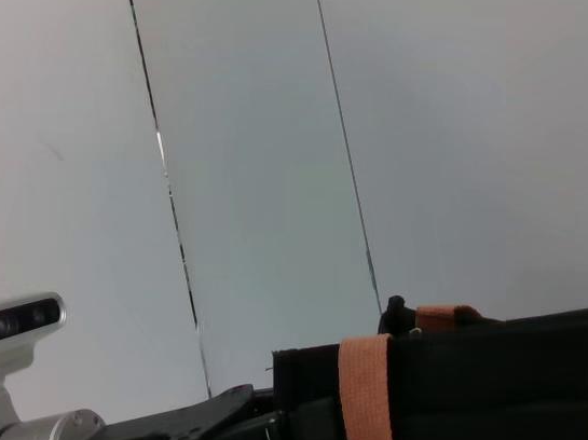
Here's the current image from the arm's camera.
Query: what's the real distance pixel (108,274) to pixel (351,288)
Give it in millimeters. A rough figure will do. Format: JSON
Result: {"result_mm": 381}
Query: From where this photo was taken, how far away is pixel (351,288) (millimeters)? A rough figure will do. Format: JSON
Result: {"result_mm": 797}
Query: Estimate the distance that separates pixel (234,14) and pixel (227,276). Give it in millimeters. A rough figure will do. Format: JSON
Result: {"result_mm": 370}
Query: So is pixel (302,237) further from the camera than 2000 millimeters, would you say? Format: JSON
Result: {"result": false}
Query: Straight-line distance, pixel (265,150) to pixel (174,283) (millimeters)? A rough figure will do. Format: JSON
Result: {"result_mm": 291}
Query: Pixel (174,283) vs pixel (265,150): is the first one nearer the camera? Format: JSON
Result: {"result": false}
